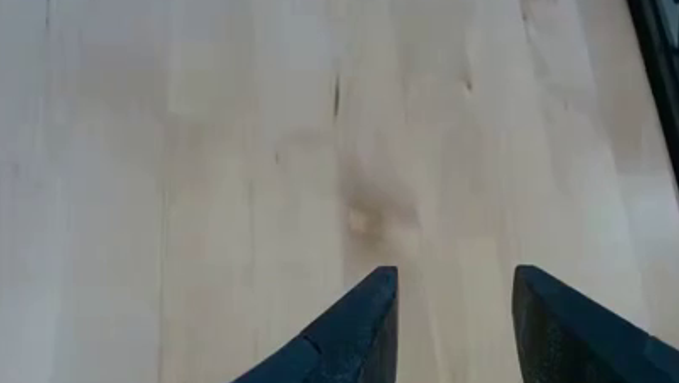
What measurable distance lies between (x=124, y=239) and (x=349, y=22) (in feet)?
0.631

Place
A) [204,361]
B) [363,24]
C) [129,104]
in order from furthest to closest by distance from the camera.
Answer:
[363,24], [129,104], [204,361]

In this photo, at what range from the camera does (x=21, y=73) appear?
32.5 centimetres

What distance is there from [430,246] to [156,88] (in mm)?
185

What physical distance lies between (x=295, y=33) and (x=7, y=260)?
0.668ft

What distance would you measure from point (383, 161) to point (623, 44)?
21.6cm

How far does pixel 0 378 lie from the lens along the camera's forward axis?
276 millimetres

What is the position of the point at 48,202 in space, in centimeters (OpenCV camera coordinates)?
(-15.1, 0.6, 30.4)

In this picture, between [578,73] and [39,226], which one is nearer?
[39,226]

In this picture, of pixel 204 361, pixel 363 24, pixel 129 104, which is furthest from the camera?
pixel 363 24

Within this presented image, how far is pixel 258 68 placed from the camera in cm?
34.5

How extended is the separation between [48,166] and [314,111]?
14.7cm

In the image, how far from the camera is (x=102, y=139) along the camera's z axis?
0.319 m

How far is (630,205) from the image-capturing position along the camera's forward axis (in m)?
0.349

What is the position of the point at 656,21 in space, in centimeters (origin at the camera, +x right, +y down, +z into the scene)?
(24.5, -13.2, 39.7)

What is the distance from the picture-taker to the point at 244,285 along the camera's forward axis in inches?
11.90

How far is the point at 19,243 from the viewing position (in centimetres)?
29.6

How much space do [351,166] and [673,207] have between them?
0.224 meters

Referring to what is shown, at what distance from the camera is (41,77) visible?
32.6cm

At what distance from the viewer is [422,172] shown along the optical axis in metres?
0.337

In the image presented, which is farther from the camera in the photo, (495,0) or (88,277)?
(495,0)

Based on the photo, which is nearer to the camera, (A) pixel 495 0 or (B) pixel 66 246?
(B) pixel 66 246

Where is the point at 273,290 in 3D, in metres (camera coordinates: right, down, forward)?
(-0.035, 0.054, 0.303)
